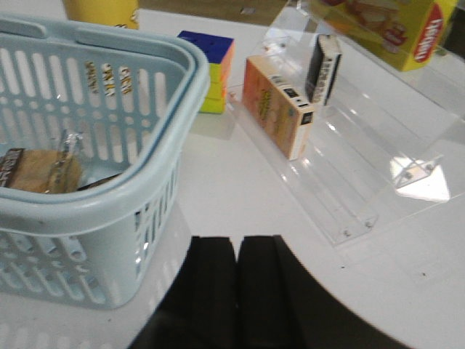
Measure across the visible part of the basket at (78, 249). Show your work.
Actual size: about 26.3 cm
Edge pixels: (74, 305), (107, 27)
Size in the image = sqrt((107 - 74)^2 + (305 - 27)^2) = 280 px
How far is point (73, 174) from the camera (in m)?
0.41
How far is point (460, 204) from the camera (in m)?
0.47
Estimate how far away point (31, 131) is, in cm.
43.7
